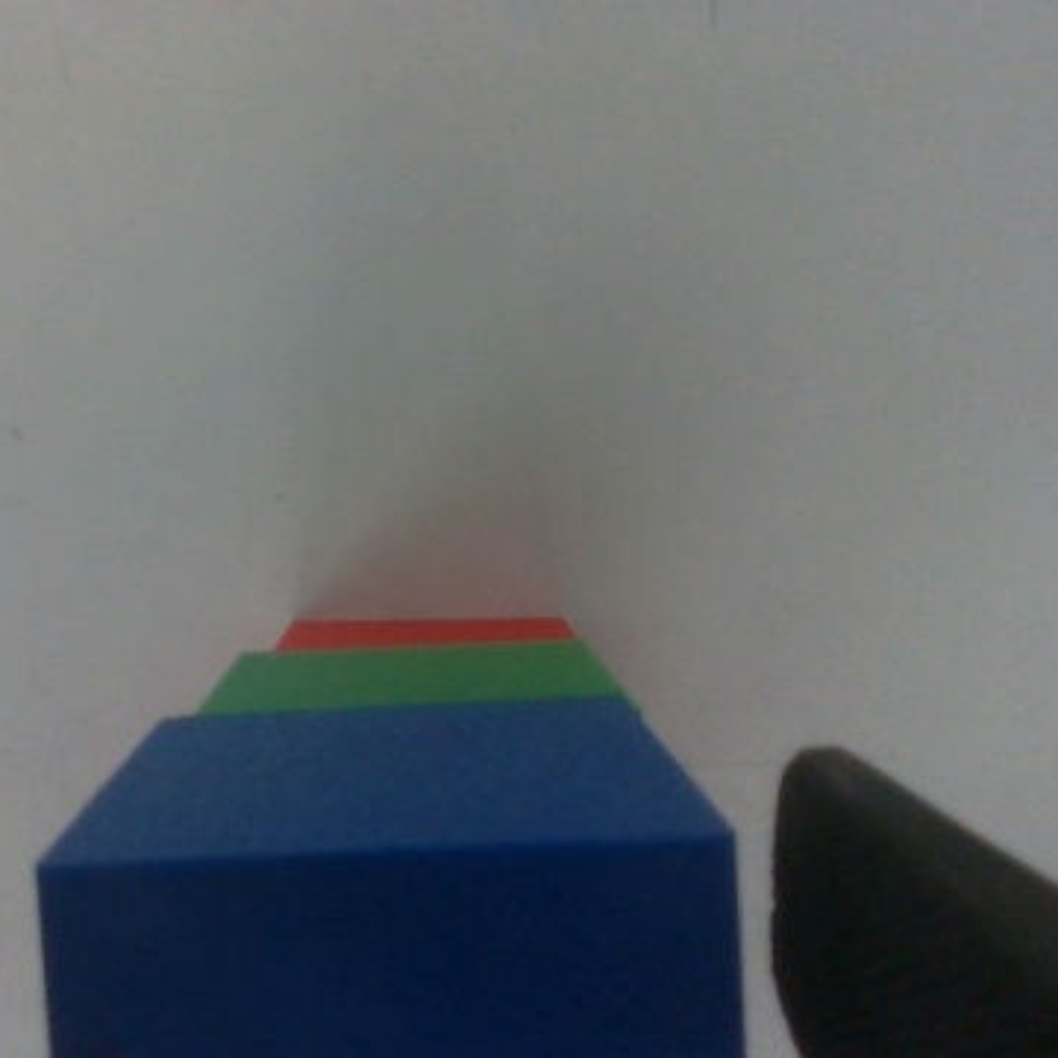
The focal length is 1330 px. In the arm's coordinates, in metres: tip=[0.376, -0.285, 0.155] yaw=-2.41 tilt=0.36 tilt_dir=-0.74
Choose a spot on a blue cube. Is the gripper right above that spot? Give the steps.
Blue cube: at (392, 880)
Going straight down, the gripper lands at: (402, 853)
Error right in the image ≈ -0.001 m
Error up in the image ≈ -0.003 m
Image right, in the arm's axes = (cos(yaw), sin(yaw)) = (cos(-2.41), sin(-2.41)) = (-0.744, -0.668)
Image up, in the arm's axes = (-sin(yaw), cos(yaw)) = (0.668, -0.744)
Move = error right × image right + error up × image up = -0.001 × (-0.744, -0.668) + (-0.003) × (0.668, -0.744) = (-0.001, 0.003) m
Goal = tip + move = (0.376, -0.285) + (-0.001, 0.003) = (0.375, -0.282) m
Distance to move = √((-0.001)² + 0.003²) = 0.003 m
Lined up (within 0.02 m)? 0.003 < 0.02, so yes
